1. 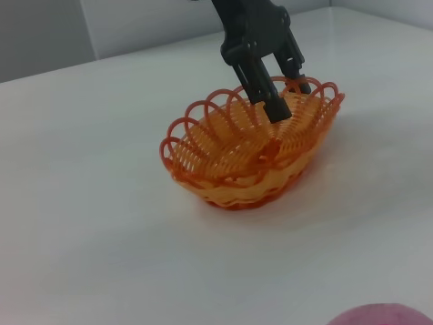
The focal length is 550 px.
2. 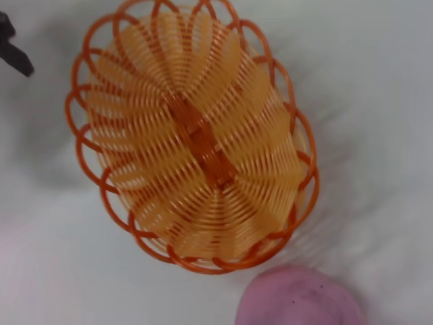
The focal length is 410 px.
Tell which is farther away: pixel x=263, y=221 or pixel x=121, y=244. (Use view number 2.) Pixel x=121, y=244.
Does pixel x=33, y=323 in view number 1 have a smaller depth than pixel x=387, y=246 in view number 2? No.
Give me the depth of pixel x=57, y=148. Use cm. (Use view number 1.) Approximately 52.6 centimeters.
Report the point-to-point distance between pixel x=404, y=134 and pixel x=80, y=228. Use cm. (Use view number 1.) Approximately 26.0 centimeters.
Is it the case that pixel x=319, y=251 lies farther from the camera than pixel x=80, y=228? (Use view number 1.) No.
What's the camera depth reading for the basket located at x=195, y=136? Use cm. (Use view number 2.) Approximately 25.6 centimeters.
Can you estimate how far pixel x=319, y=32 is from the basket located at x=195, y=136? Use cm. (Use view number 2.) Approximately 10.6 centimeters.
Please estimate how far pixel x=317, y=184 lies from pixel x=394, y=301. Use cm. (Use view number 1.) Approximately 12.8 centimeters.
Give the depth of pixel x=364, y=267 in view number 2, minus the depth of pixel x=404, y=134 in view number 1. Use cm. -21.7 centimeters.
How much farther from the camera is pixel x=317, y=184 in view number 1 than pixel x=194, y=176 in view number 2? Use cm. 14.0 centimeters.
